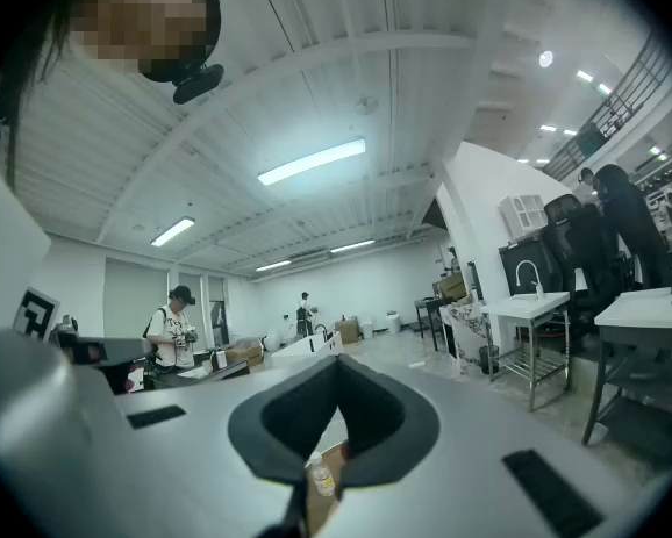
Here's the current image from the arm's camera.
**Identify whichever of pixel (x=285, y=335) and pixel (x=427, y=226) lies farther from the camera.**
pixel (x=285, y=335)

**Distance of pixel (x=262, y=208) from the lens? Measure in metres. No need to be exact. Number only.**
2.6

**For this image, determine the depth of pixel (x=337, y=262). Measure in metres. No need to be exact. Number only.**
5.2

